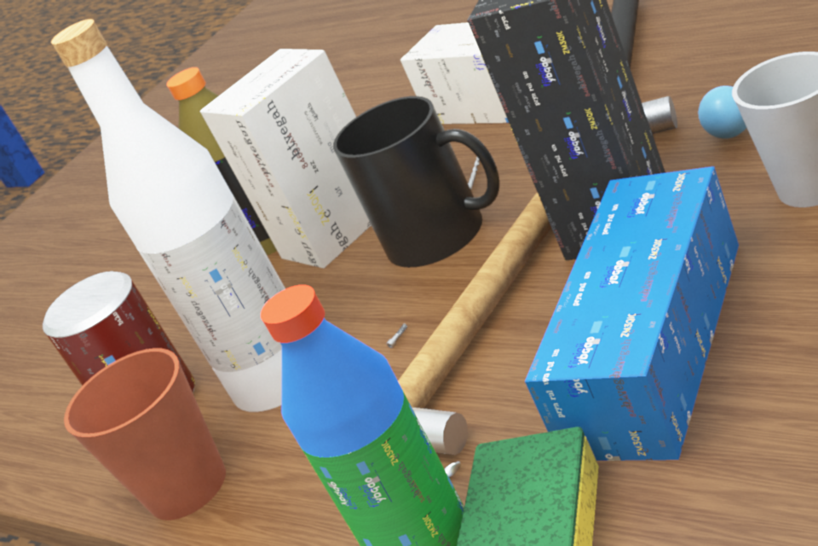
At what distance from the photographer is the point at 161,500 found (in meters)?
0.837

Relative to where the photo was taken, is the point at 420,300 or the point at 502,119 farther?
the point at 502,119

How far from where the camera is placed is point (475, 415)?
2.666ft

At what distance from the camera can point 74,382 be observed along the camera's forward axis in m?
1.064

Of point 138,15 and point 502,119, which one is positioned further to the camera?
point 138,15

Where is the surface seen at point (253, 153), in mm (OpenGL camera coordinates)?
(-126, 96, -1002)

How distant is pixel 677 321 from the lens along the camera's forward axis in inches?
28.55

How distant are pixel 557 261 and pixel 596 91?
0.151 meters

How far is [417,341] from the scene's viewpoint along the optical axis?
2.978ft

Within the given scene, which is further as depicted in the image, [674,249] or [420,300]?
[420,300]

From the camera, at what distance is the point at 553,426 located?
0.727m

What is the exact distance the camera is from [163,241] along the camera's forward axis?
0.835 m

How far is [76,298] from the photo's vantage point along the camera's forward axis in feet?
3.060

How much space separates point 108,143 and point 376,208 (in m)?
0.232

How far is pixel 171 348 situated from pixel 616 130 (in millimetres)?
377

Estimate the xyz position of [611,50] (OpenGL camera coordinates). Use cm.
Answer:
(13.9, 15.2, -84.9)

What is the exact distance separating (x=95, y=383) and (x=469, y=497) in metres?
0.300
